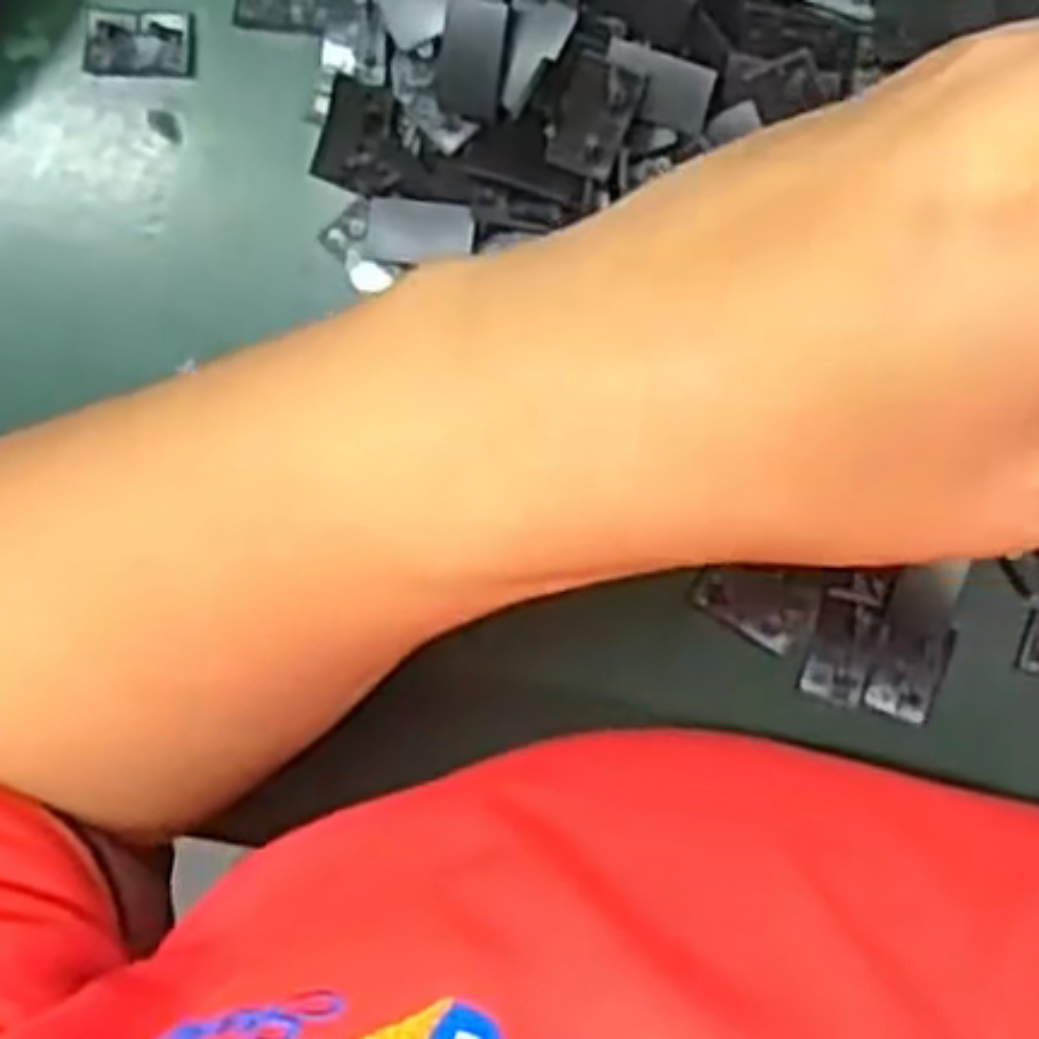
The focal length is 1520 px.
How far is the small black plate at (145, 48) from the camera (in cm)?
36.0
